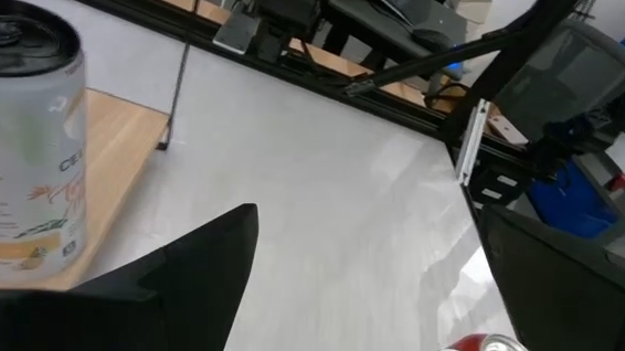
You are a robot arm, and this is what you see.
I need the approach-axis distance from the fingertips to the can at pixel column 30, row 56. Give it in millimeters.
44 mm.
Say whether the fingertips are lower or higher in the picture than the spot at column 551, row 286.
Higher.
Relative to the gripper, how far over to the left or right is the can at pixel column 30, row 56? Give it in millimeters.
Left by 128 mm.
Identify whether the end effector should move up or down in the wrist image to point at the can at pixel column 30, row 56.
Up.
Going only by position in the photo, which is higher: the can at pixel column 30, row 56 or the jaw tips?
The can at pixel column 30, row 56.
